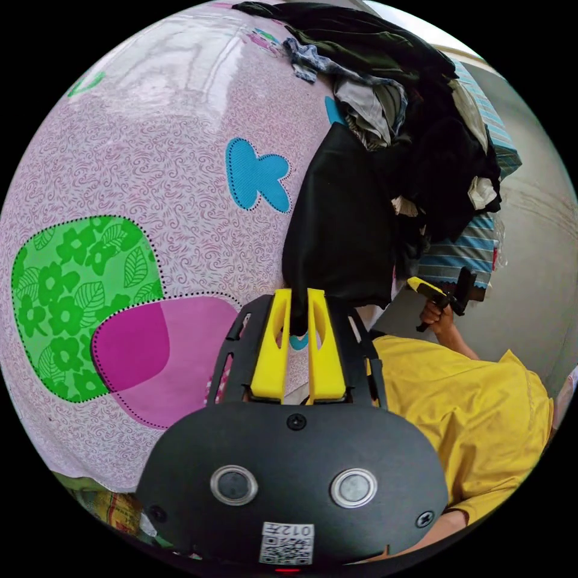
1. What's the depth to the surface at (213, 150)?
13 cm.
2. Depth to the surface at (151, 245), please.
Estimated at 11 cm.
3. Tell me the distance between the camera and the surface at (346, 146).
About 23 cm from the camera.
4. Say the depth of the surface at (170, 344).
It's roughly 13 cm from the lens.
